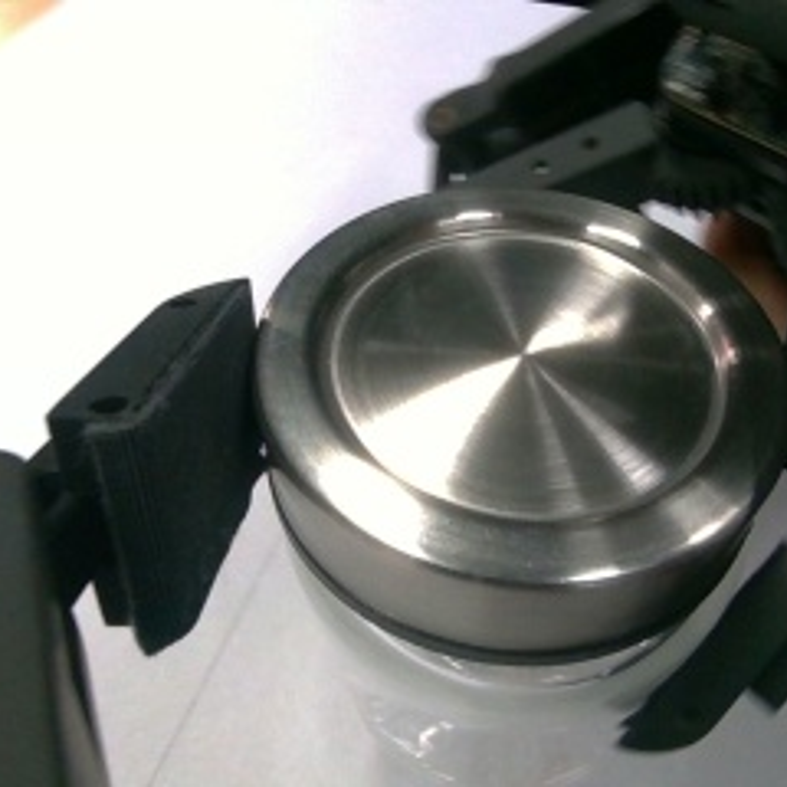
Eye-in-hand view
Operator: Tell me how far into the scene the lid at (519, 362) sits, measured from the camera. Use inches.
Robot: Maybe 3.8 in.
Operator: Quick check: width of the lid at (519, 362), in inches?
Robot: 2.6 in, roughly.
